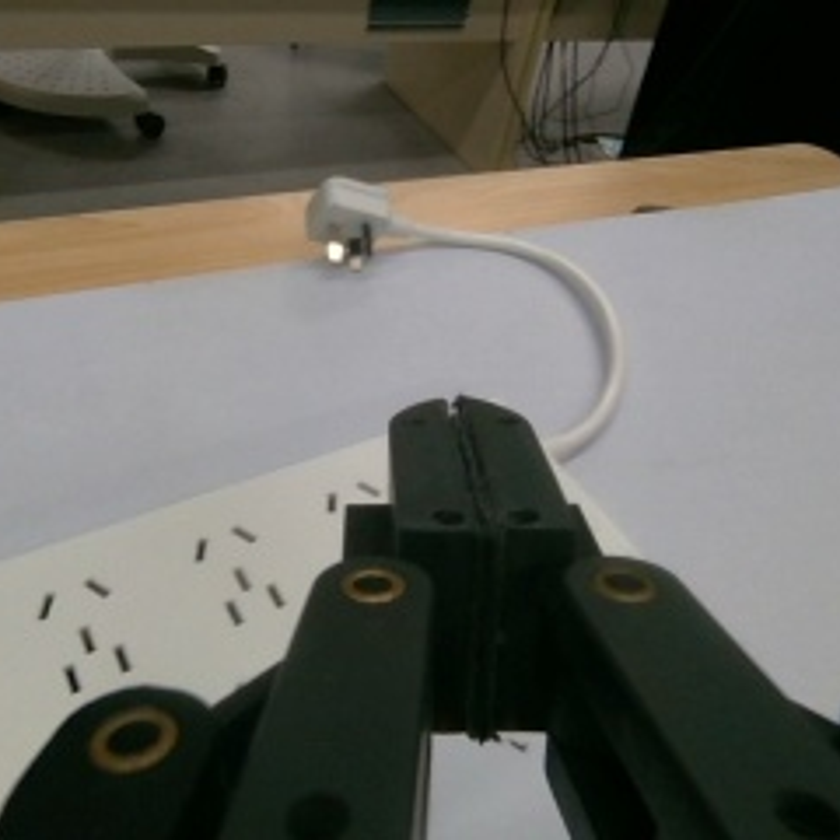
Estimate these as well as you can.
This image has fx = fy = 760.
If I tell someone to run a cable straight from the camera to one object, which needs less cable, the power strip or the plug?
the power strip
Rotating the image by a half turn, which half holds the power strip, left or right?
right
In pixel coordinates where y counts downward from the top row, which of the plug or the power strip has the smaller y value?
the plug
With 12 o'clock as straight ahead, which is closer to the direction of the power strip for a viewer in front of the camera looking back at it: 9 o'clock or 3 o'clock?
3 o'clock
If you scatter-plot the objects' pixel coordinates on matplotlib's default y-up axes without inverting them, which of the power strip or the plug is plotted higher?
the power strip
